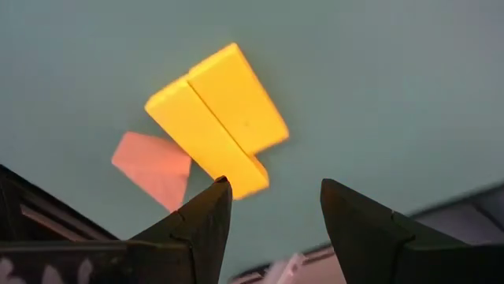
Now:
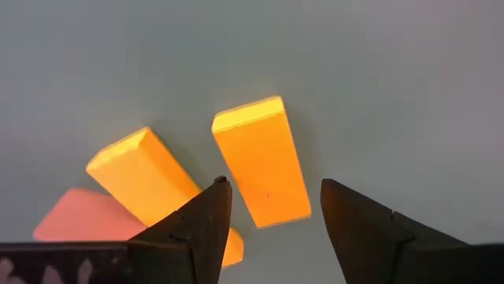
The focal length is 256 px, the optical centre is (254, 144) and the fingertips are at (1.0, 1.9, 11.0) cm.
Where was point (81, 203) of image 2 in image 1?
[138, 143]
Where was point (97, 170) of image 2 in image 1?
[154, 108]
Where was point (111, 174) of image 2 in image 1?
[166, 112]
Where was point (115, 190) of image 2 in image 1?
[168, 127]
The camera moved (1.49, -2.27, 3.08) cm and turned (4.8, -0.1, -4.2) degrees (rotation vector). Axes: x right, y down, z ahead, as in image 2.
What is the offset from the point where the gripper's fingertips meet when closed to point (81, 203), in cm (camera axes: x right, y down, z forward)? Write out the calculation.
Match in image 1: (138, 143)
Lens distortion: small
With the camera's turn undone = (138, 143) rotated by (-4.8, 0.1, 4.2) degrees = (138, 156)
Disparity in x = 138 - 81 = 57 px
Pixels from centre = 138 - 254 = -116 px
Depth = (focal length · move right - pixels from centre · move ahead) / disparity = (256 · 1.49 - (-116) · 3.08) / 57 = (381.44 - (-357.28)) / 57 = 738.72 / 57 = 13.0 cm
Right of the camera = (x - centre x) · depth / focal length = (81 - 254) · 13.0 / 256 = -8.8 cm
Down from the camera = (y - centre y) · depth / focal length = (203 - 144) · 13.0 / 256 = 3.0 cm
From the fingertips = (right, down, depth) - fingertips = (-8.8, 3.0, 13.0) - (1.0, 1.9, 11.0) = (-9.8, 1.1, 2.0) cm
If I closed now, would that point be between the fingertips? no
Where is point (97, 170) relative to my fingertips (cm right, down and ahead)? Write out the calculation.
Match in image 1: (154, 108)
Lens distortion: small
With the camera's turn undone = (154, 108) rotated by (-4.8, 0.1, 4.2) degrees = (158, 123)
Disparity in x = 158 - 97 = 61 px
Pixels from centre = 158 - 254 = -96 px
Depth = (focal length · move right - pixels from centre · move ahead) / disparity = (256 · 1.49 - (-96) · 3.08) / 61 = (381.44 - (-295.68)) / 61 = 677.12 / 61 = 11.1 cm
Right of the camera = (x - centre x) · depth / focal length = (97 - 254) · 11.1 / 256 = -6.8 cm
Down from the camera = (y - centre y) · depth / focal length = (170 - 144) · 11.1 / 256 = 1.1 cm
From the fingertips = (right, down, depth) - fingertips = (-6.8, 1.1, 11.1) - (1.0, 1.9, 11.0) = (-7.8, -0.8, 0.1) cm
If I closed now, would that point be between the fingertips? no
